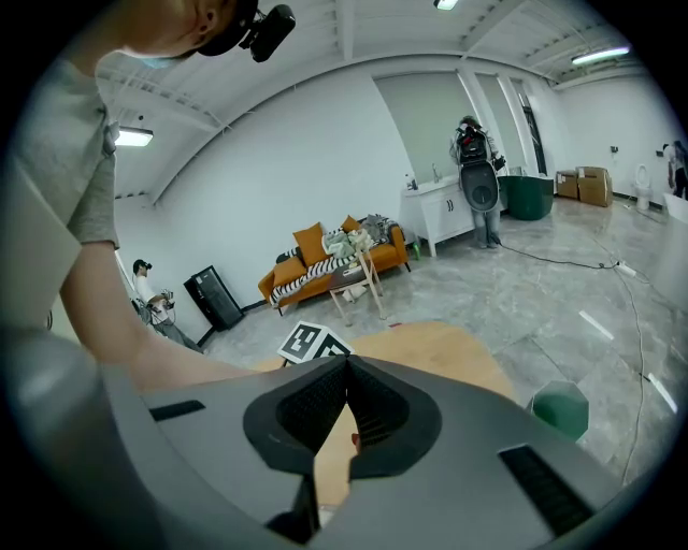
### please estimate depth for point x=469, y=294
About 108 cm.

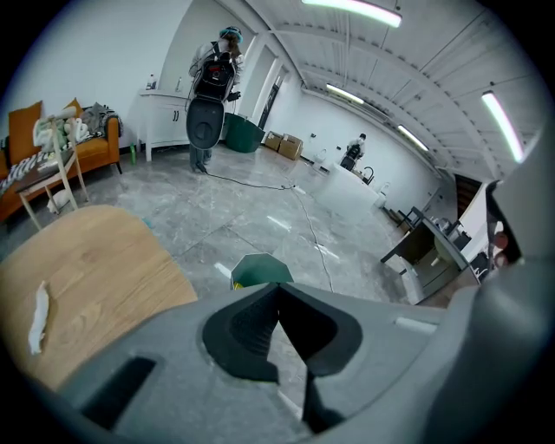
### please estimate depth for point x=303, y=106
About 417 cm.

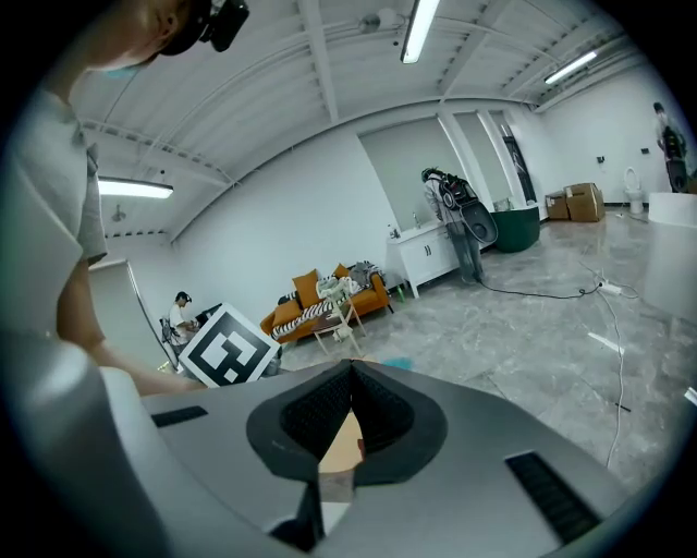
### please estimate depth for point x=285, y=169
About 214 cm.

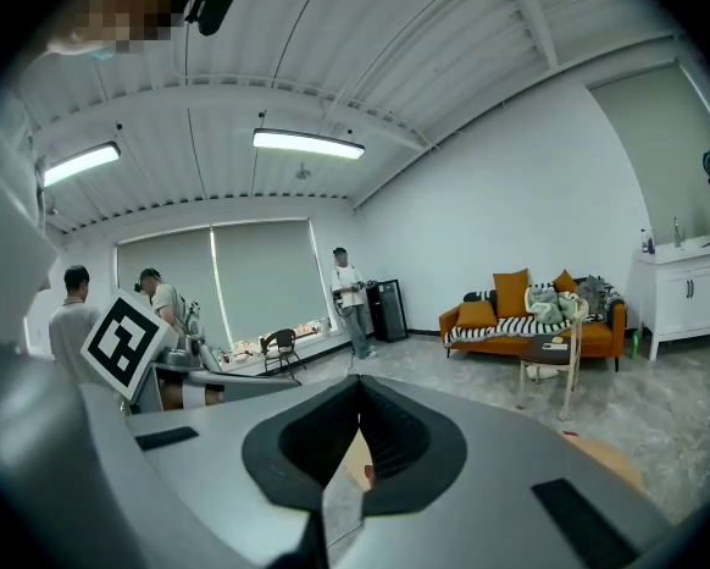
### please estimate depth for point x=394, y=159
About 254 cm.

